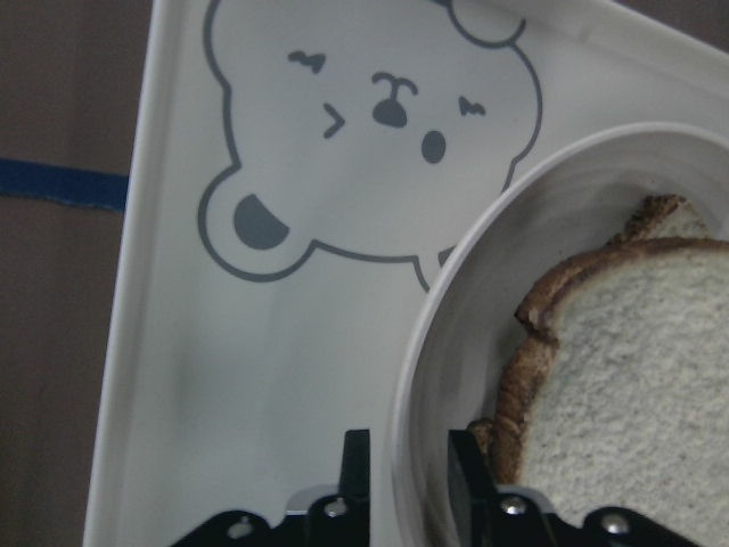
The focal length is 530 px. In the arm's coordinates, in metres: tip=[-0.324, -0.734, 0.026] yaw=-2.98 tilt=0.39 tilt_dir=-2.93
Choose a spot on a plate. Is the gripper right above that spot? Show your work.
Plate: pixel (578, 198)
Where the gripper would land: (394, 451)
Offset right in the picture ≈ 0.073 m
Offset up in the picture ≈ 0.080 m
Picture right, in the arm's axes = (cos(yaw), sin(yaw)) = (cos(-2.98), sin(-2.98)) = (-0.987, -0.161)
Picture up, in the arm's axes = (-sin(yaw), cos(yaw)) = (0.161, -0.987)
Move = offset right × picture right + offset up × picture up = 0.073 × (-0.987, -0.161) + 0.080 × (0.161, -0.987) = (-0.059, -0.091) m
Target = tip + move = (-0.324, -0.734) + (-0.059, -0.091) = (-0.383, -0.825) m
Length of the move = √((-0.059)² + (-0.091)²) = 0.108 m
Lined up (within 0.02 m)? 0.108 ≥ 0.02, so no
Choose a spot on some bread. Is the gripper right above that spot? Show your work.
Bread: pixel (611, 416)
Where the gripper would land: (394, 451)
Offset right in the picture ≈ 0.062 m
Offset up in the picture ≈ 0.011 m
Picture right, in the arm's axes = (cos(yaw), sin(yaw)) = (cos(-2.98), sin(-2.98)) = (-0.987, -0.161)
Picture up, in the arm's axes = (-sin(yaw), cos(yaw)) = (0.161, -0.987)
Move = offset right × picture right + offset up × picture up = 0.062 × (-0.987, -0.161) + 0.011 × (0.161, -0.987) = (-0.059, -0.021) m
Target = tip + move = (-0.324, -0.734) + (-0.059, -0.021) = (-0.383, -0.755) m
Length of the move = √((-0.059)² + (-0.021)²) = 0.063 m
Lined up (within 0.02 m)? 0.063 ≥ 0.02, so no
